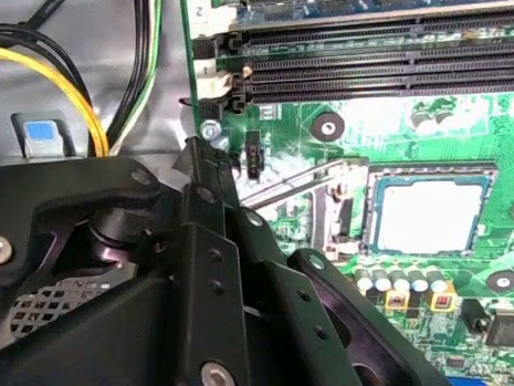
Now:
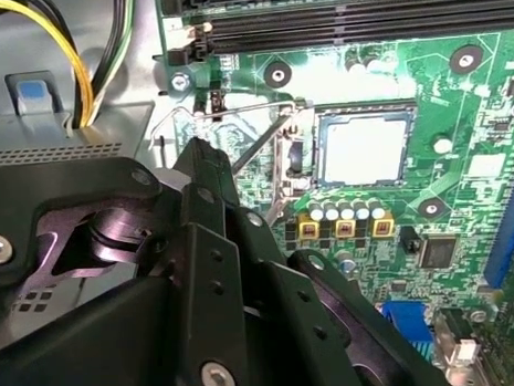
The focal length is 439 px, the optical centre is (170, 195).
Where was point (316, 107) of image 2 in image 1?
[372, 165]
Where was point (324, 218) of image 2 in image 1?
[373, 288]
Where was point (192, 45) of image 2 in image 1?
[229, 95]
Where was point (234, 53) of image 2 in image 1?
[277, 102]
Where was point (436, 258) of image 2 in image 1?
[504, 336]
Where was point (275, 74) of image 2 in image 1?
[325, 127]
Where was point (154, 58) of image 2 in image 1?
[181, 101]
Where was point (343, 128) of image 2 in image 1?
[403, 191]
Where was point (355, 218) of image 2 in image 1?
[410, 290]
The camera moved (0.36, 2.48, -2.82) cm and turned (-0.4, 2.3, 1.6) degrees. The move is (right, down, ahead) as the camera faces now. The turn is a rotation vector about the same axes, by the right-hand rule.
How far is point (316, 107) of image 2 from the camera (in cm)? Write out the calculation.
Same point in image 1: (372, 165)
Lens distortion: small
Without the rotation = (372, 165) rotated by (0.4, -2.3, -1.6) degrees = (350, 157)
Disparity in y = 157 − 107 = 50 px
Pixels from centre = 157 − 195 = -38 px
Depth = (focal length × move down − pixels from centre × move ahead) / disparity = (439 × 2.48 − (-38) × (-2.82)) / 50 = (1088.72 − 107.16) / 50 = 981.56 / 50 = 19.6 cm
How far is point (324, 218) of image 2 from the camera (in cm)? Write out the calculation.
Same point in image 1: (373, 288)
Lens distortion: small
Without the rotation = (373, 288) rotated by (0.4, -2.3, -1.6) degrees = (354, 278)
Disparity in y = 278 − 218 = 60 px
Pixels from centre = 278 − 195 = 83 px
Depth = (focal length × move down − pixels from centre × move ahead) / disparity = (439 × 2.48 − 83 × (-2.82)) / 60 = (1088.72 − (-234.06)) / 60 = 1322.78 / 60 = 22.0 cm
